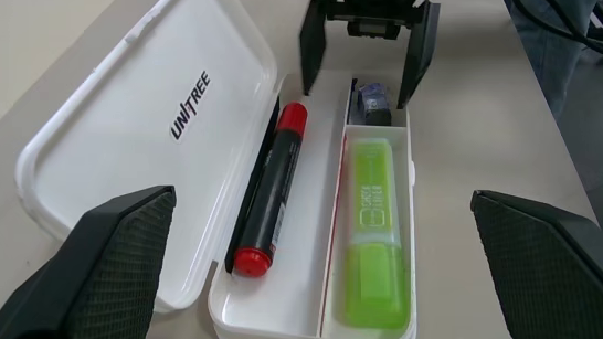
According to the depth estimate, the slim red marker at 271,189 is 22.5 cm from the camera.
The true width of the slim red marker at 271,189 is 1.7 cm.
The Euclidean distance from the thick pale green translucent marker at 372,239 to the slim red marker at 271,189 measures 5.7 cm.
